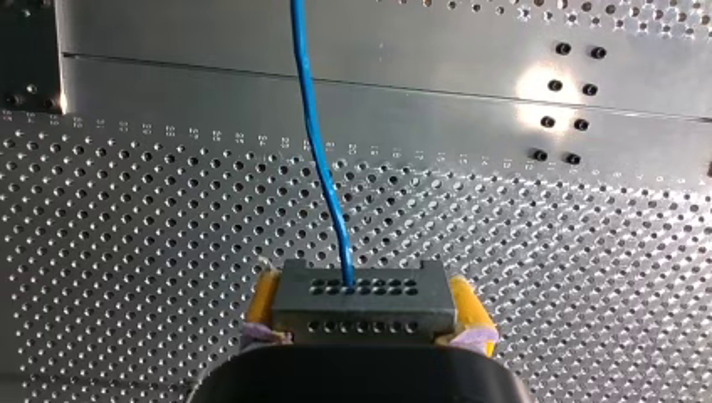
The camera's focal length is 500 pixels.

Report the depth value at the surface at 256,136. 445 mm
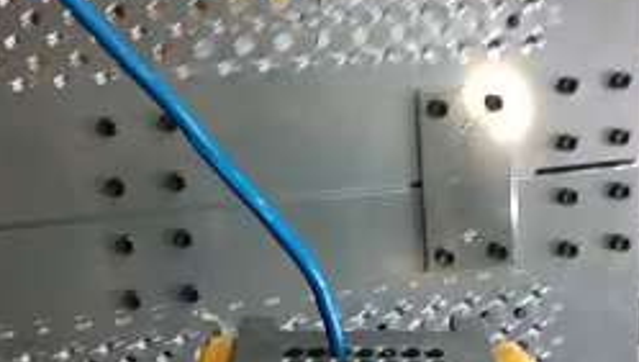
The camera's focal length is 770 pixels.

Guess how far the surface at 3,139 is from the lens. 396 mm
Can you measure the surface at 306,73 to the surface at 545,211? 152 mm
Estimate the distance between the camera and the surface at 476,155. 412 mm
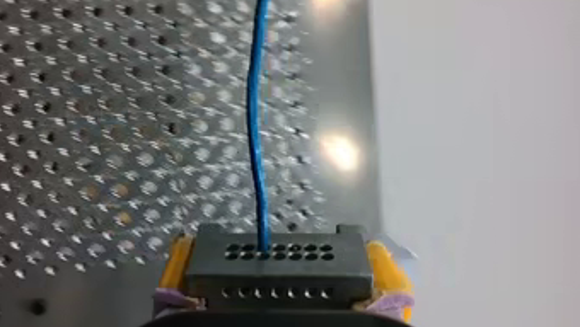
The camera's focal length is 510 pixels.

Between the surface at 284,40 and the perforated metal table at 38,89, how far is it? 170 mm
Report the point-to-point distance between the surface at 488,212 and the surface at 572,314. 132 mm
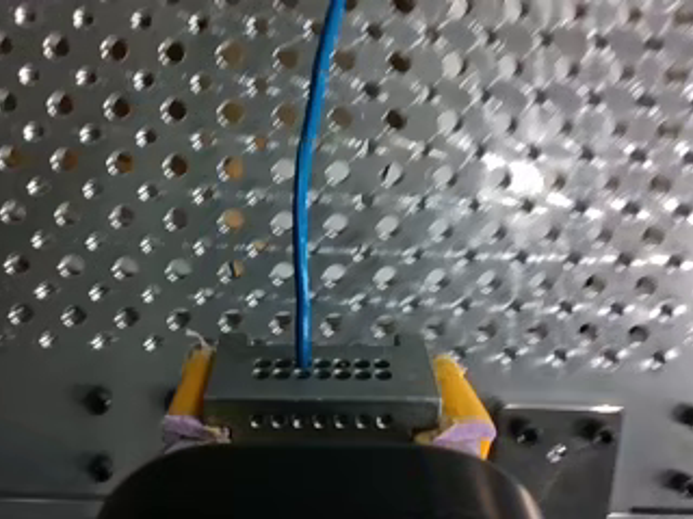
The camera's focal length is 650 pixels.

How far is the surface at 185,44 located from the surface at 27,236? 92 mm
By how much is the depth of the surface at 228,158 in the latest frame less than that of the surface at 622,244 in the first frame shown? 242 mm
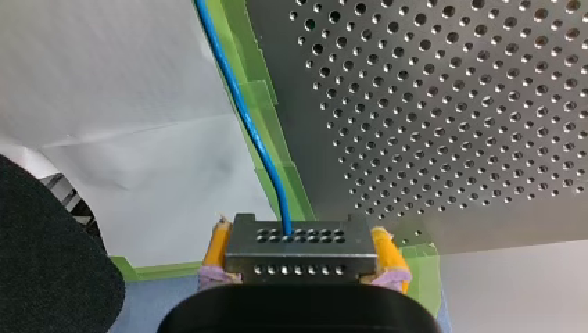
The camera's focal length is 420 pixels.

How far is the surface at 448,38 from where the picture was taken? 319 mm
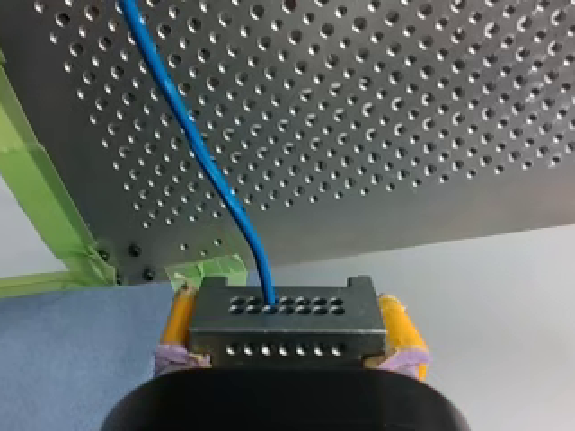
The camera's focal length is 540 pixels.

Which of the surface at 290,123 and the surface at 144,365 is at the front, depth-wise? the surface at 290,123
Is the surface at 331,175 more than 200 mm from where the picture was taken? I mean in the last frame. yes
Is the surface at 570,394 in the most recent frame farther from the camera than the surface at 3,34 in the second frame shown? yes
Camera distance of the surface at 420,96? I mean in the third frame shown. 408 mm
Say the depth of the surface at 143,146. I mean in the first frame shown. 447 mm
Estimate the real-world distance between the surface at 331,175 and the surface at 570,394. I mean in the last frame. 589 mm
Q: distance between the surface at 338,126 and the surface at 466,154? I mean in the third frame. 117 mm
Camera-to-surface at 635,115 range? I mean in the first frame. 441 mm
